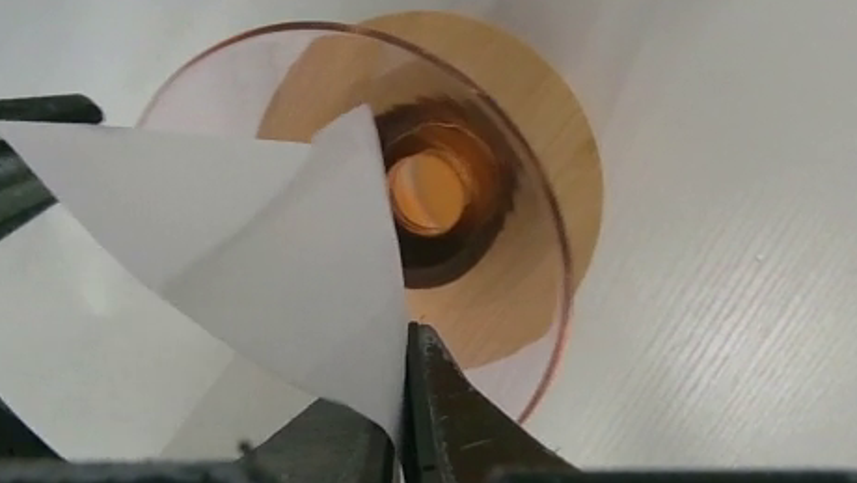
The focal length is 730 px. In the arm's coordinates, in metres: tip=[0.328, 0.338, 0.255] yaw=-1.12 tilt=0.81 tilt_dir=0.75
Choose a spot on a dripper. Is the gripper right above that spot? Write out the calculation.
Dripper: at (565, 289)
Going straight down, the gripper lands at: (489, 262)
Offset right in the picture ≈ 0.027 m
Offset up in the picture ≈ -0.009 m
Picture right, in the arm's axes = (cos(yaw), sin(yaw)) = (cos(-1.12), sin(-1.12)) = (0.436, -0.900)
Picture up, in the arm's axes = (-sin(yaw), cos(yaw)) = (0.900, 0.436)
Move = offset right · picture right + offset up · picture up = 0.027 · (0.436, -0.900) + (-0.009) · (0.900, 0.436) = (0.004, -0.028) m
Target = tip + move = (0.328, 0.338) + (0.004, -0.028) = (0.332, 0.310) m
Distance to move = √(0.004² + (-0.028)²) = 0.028 m
Lined up (within 0.02 m)? 0.028 ≥ 0.02, so no
